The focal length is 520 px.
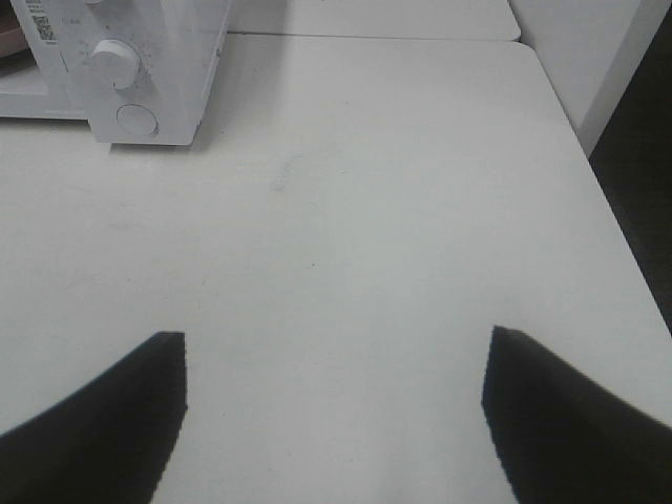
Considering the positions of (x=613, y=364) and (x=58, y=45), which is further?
(x=58, y=45)

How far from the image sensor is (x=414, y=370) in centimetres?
38.2

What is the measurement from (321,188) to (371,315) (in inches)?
5.83

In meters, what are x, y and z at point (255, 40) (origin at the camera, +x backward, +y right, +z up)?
(-0.678, -0.103, 0.246)

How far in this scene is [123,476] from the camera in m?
0.09

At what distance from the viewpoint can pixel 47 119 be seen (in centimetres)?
56.0

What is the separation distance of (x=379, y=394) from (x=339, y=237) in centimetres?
14.7

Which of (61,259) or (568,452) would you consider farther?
(61,259)

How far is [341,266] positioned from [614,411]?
1.187 ft

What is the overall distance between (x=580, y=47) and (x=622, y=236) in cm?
22.9

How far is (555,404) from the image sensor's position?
8.9cm

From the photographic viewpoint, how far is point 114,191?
0.49 metres

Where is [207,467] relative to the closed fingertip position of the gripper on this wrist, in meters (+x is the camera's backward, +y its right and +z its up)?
(-0.214, -0.082, -0.118)

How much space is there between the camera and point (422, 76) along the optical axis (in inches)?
25.19

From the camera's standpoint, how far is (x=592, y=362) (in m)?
0.39

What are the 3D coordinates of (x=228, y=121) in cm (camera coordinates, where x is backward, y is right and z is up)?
(-56.8, -11.6, 11.9)

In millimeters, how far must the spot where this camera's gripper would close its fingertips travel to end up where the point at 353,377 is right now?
266

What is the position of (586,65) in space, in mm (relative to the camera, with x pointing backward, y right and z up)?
(-567, 268, 178)

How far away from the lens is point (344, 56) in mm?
662

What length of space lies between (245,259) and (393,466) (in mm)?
201

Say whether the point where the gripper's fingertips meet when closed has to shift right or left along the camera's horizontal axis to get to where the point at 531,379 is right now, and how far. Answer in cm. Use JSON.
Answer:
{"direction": "right", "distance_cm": 3.6}

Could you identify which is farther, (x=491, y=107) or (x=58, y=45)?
(x=491, y=107)

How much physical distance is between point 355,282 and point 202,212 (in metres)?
0.16

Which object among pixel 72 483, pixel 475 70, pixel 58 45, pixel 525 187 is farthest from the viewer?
pixel 475 70

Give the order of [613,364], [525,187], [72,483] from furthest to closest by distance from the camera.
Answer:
[525,187] → [613,364] → [72,483]

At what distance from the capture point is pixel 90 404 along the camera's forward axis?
0.08m

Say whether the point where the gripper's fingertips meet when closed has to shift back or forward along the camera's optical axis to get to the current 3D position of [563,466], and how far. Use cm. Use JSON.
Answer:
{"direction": "back", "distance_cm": 3.3}
